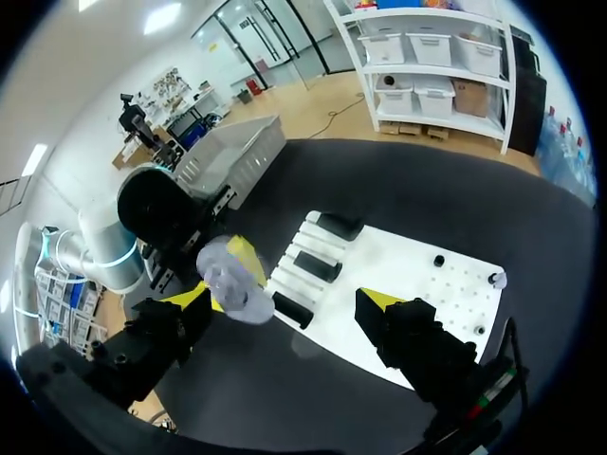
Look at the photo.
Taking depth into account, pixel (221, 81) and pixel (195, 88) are 0.64 meters apart.
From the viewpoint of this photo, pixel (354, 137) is 1.55 meters away.
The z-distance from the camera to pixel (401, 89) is 1.02 meters.
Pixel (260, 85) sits 3.52 meters from the camera.
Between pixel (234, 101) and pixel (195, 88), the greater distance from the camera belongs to pixel (234, 101).
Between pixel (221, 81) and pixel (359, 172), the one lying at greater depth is pixel (221, 81).
